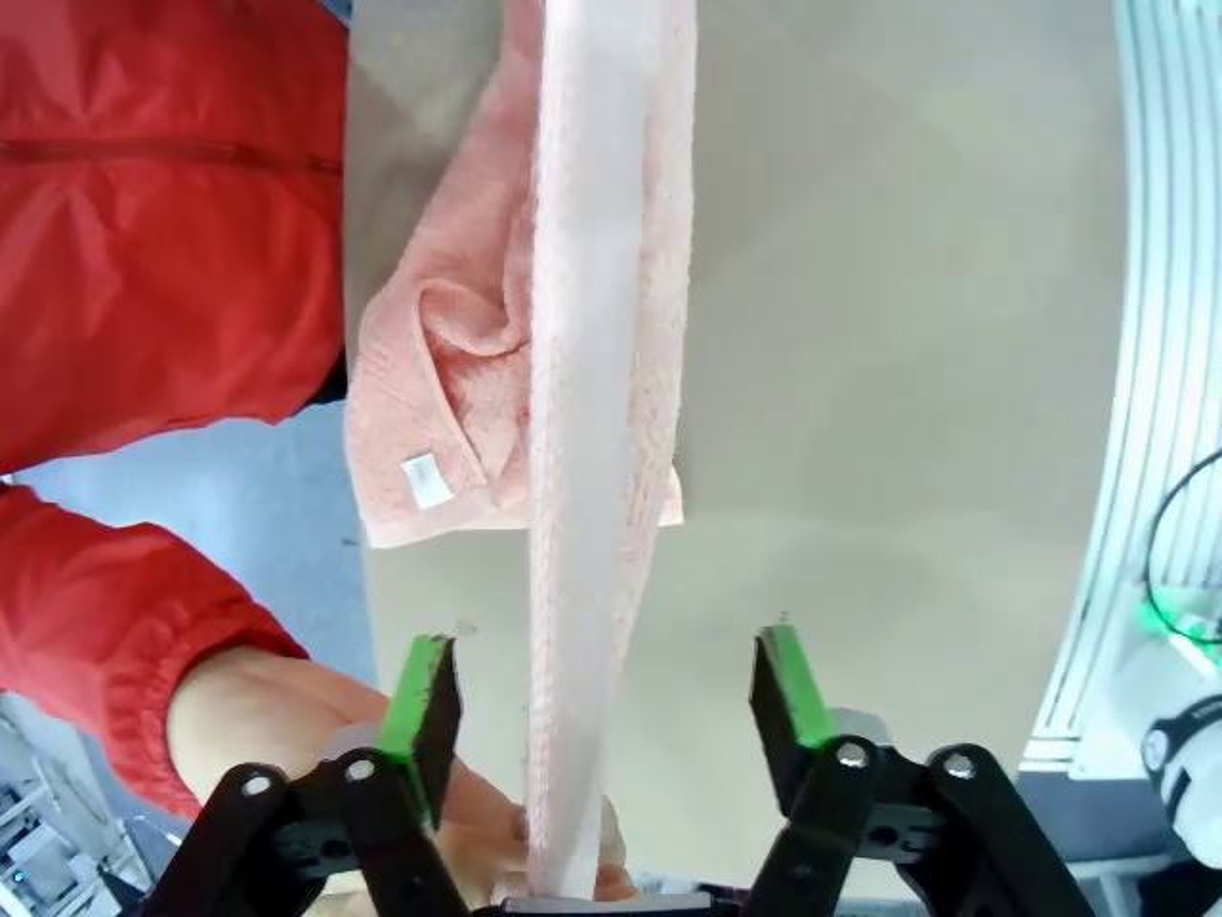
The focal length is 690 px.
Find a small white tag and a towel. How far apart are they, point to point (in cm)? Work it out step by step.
Small white tag: at (430, 488), depth ≈ 54.4 cm
Towel: at (413, 449), depth ≈ 52.5 cm
Gap in the image plane ≈ 3.1 cm
Depth gap = 54.4 − 52.5 = 1.9 cm
Straight-line distance = √(gap in the image plane² + depth gap²) = √(3.1² + 1.9²) = 3.6 cm
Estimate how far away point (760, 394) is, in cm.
47.3
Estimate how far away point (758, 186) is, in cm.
43.5
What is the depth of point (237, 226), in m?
0.416
